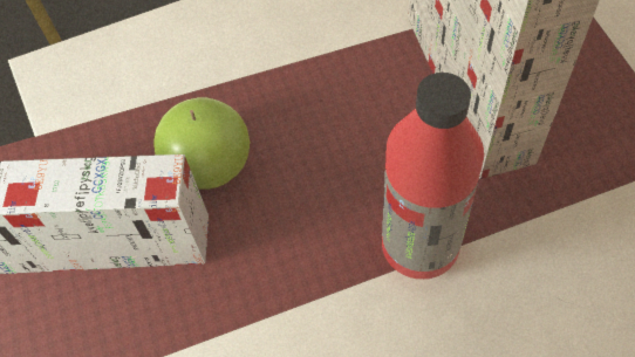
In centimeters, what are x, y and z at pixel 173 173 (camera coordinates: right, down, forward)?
(-9.4, -0.3, 49.0)

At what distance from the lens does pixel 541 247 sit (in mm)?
547

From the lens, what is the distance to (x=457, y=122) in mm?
391

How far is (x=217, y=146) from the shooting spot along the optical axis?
0.542 m

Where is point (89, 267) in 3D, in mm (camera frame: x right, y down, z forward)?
(-167, 65, 557)

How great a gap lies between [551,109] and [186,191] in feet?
0.877

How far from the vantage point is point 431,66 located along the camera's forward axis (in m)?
0.636

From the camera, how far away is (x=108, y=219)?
1.615ft

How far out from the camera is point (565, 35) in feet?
1.446

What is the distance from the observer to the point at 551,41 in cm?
44.2

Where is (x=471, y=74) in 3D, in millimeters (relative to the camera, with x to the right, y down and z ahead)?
(117, -79, 534)

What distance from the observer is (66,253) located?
21.08 inches

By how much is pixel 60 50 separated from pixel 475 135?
419 millimetres

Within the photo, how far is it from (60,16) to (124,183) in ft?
4.939

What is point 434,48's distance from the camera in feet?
2.015
